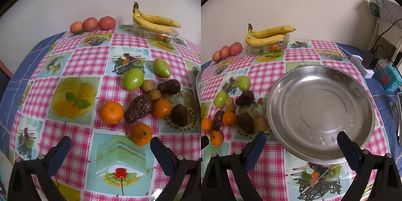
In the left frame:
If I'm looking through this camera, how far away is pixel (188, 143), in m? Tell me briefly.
Measured from the camera, pixel (188, 143) is 0.115 meters away.
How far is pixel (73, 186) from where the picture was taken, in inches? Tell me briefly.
Pixel (73, 186) lies at roughly 4.7 inches from the camera.
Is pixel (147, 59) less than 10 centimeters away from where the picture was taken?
No
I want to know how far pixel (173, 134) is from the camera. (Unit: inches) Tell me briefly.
From where the picture was taken, pixel (173, 134) is about 5.3 inches away.
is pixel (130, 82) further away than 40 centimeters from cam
No
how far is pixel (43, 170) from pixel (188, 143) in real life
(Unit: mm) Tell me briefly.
In the real scene, pixel (188, 143) and pixel (43, 170) are separated by 236 millimeters, point to point.
